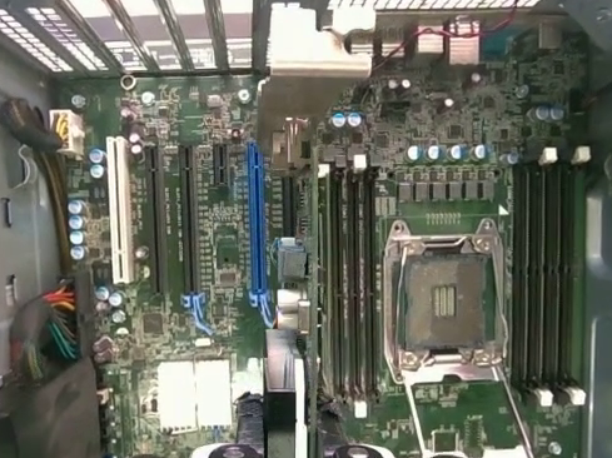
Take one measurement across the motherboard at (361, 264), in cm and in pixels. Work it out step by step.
Real size ~ 30.8 cm
Endpoints: (86, 268), (580, 262)
Apparent size = sqrt((580 - 86)**2 + (268 - 262)**2) = 494 px
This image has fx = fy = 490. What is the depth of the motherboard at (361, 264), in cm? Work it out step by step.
Depth = focal length * real size / apparent size = 490 * 30.8 / 494 = 30.6 cm
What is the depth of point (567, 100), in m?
0.302
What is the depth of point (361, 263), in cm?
30.4
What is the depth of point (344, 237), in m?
0.303
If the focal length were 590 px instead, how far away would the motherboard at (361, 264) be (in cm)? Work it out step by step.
Depth = focal length * real size / apparent size = 590 * 30.8 / 494 = 36.8 cm
